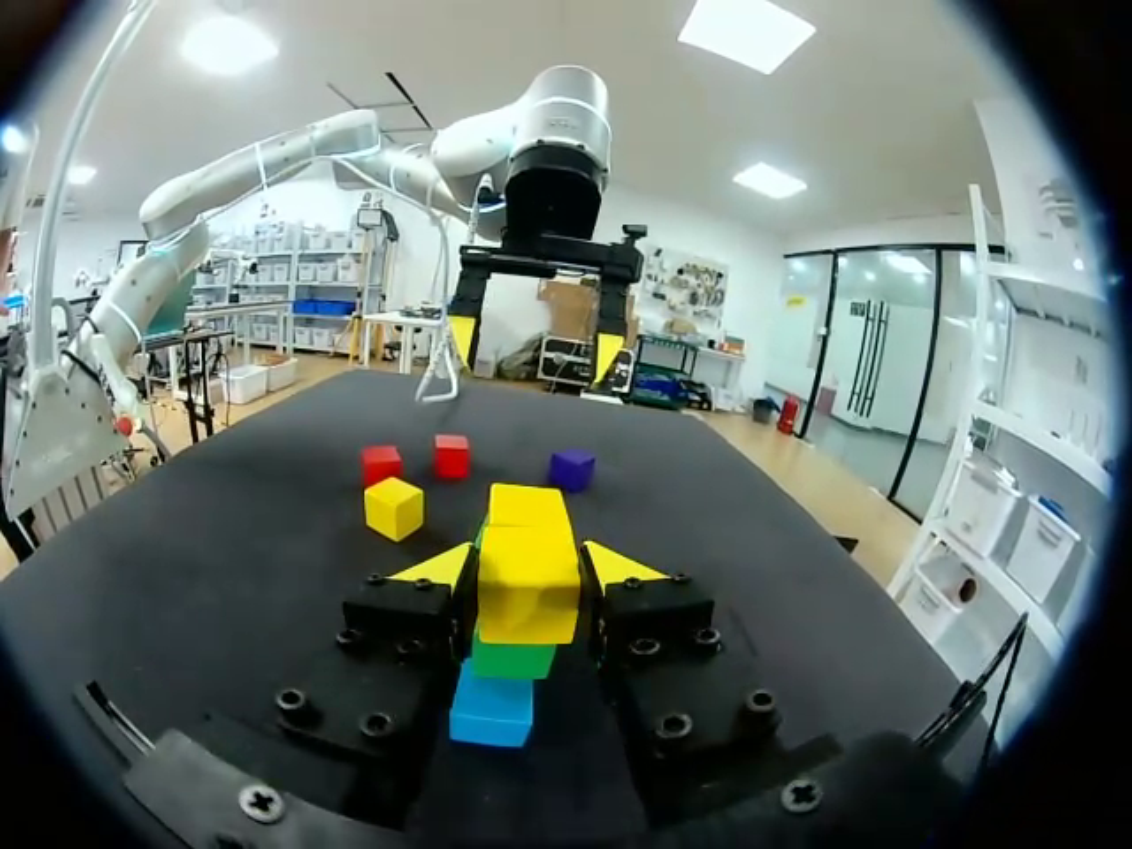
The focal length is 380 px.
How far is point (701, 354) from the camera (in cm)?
432.1
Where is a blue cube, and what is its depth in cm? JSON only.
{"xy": [492, 708], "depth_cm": 10.3}
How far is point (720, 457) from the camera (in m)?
0.487
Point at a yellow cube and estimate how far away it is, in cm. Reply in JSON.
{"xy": [395, 503], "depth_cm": 22.5}
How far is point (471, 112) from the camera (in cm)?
253.3
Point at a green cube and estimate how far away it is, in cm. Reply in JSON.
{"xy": [492, 662], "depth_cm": 11.3}
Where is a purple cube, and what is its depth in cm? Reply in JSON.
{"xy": [572, 467], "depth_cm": 34.0}
